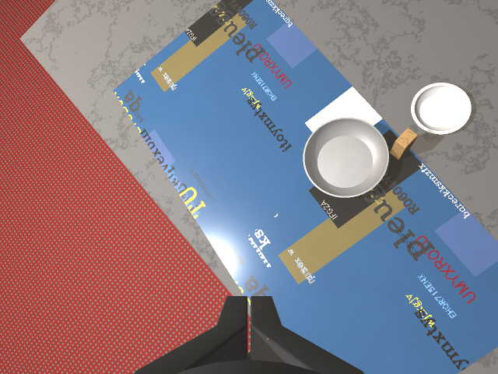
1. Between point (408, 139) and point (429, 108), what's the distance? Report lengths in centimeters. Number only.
8.3
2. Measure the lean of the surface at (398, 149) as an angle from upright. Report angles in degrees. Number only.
0
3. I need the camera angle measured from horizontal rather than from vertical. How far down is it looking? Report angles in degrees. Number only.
72
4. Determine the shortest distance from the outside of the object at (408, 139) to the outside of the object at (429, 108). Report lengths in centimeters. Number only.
2.4
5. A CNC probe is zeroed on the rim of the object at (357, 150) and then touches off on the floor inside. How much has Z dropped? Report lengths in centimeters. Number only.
2.4
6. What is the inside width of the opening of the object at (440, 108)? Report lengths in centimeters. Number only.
5.9
